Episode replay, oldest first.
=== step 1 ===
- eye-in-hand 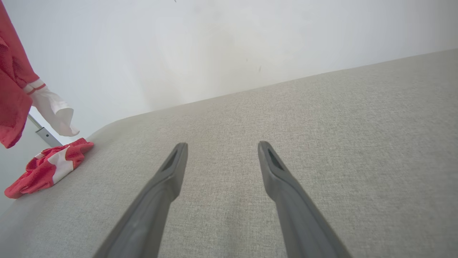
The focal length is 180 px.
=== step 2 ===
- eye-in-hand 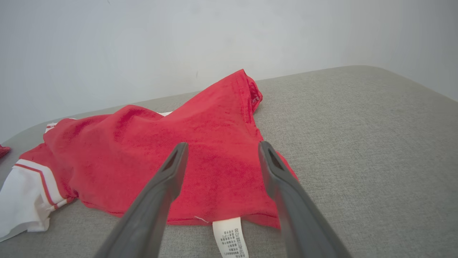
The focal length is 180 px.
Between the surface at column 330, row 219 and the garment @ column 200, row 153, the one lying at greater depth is the garment @ column 200, row 153.
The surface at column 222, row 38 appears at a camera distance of 53 cm.
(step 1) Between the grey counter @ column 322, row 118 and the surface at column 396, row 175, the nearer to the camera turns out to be the surface at column 396, row 175.
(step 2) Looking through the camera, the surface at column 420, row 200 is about 15 cm away.
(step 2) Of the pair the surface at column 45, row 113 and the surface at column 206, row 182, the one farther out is the surface at column 45, row 113.
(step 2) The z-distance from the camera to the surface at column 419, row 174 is 17 cm.
